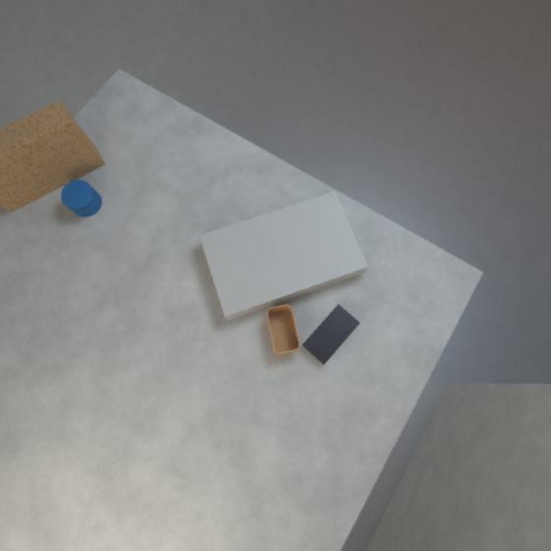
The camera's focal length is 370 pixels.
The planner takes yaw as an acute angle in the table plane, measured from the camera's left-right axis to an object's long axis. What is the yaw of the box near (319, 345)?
47 deg
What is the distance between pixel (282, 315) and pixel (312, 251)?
11.3 cm
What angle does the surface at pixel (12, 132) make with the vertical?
90 deg
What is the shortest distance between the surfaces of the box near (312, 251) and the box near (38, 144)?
23.9 cm
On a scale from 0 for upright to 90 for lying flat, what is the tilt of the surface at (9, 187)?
0 deg
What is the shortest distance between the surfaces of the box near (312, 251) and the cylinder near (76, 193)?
19.4 cm
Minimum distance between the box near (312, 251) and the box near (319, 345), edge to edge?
3.6 cm
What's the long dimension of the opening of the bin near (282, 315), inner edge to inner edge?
6.8 cm
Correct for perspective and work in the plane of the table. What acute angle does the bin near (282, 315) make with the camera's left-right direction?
79 deg
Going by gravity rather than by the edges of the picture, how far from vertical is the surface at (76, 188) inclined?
90 deg
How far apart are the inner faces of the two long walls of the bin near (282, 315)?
3.7 cm
